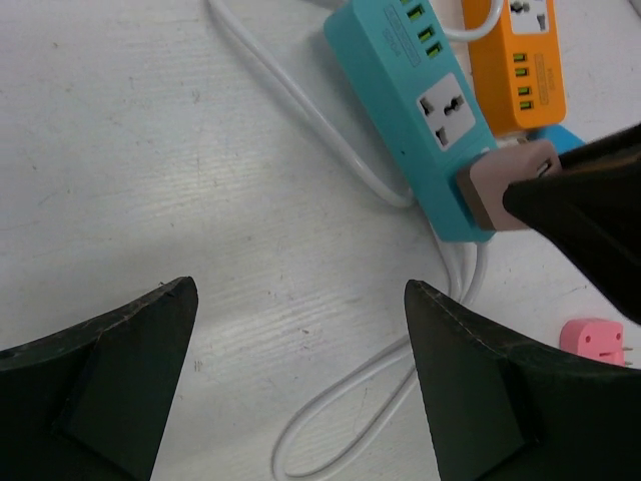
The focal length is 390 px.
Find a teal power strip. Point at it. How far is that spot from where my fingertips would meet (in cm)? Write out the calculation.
Where the fingertips would meet: pixel (298, 288), depth: about 14.9 cm
Teal power strip: pixel (391, 45), depth: about 20.5 cm
Ahead = object depth - fingertip depth = 20.5 - 14.9 = 5.6 cm
Right of the fingertips: about 4.6 cm
Down from the fingertips: about -12.1 cm
Straight-line distance = sqrt(ahead^2 + right^2 + down^2) = sqrt(5.6^2 + 4.6^2 + (-12.1)^2) = 14.1 cm
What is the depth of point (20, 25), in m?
0.19
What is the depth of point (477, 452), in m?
0.08
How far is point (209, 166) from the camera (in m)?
0.22
